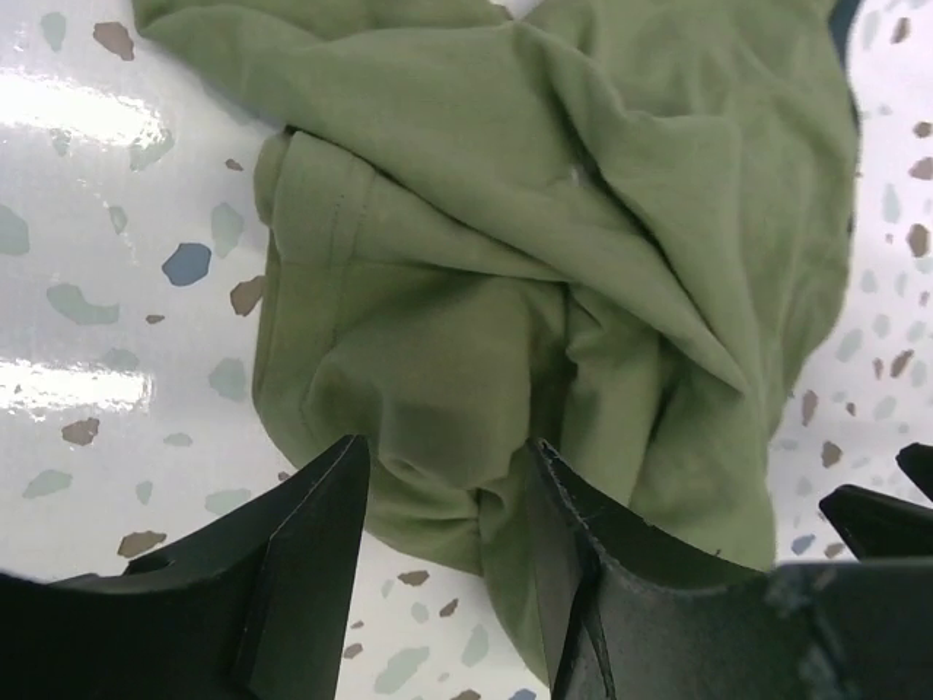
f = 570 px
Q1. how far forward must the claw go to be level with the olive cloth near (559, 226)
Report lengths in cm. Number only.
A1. 4.6

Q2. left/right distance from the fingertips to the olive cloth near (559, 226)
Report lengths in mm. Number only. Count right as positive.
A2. +31

